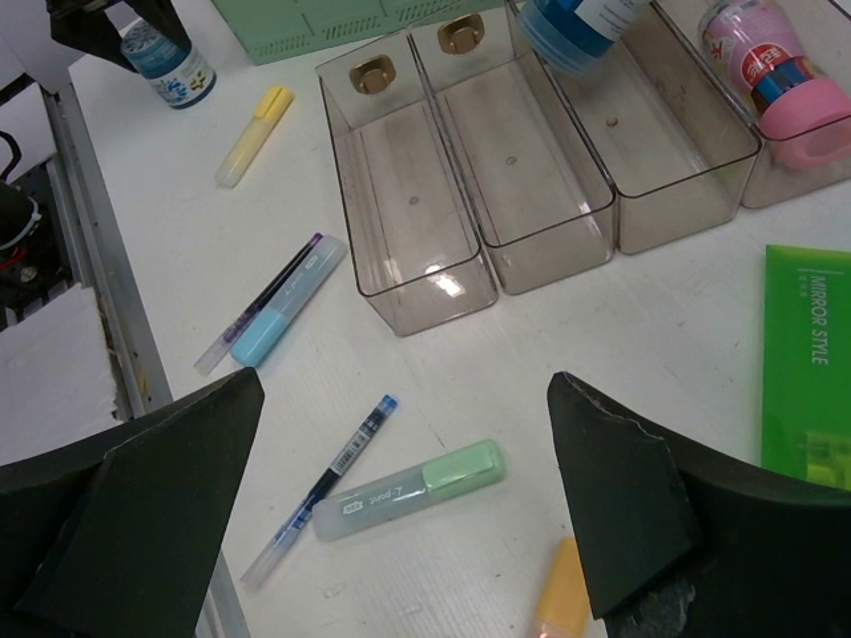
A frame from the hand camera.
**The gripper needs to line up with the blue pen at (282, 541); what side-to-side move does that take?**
Left 8 centimeters

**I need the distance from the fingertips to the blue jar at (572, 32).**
Approximately 30 centimeters

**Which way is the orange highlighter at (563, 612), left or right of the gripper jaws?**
Right

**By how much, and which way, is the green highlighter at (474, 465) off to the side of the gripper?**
Right 3 centimeters

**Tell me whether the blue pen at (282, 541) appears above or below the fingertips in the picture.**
Below

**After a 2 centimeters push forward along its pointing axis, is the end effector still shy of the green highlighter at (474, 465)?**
Yes

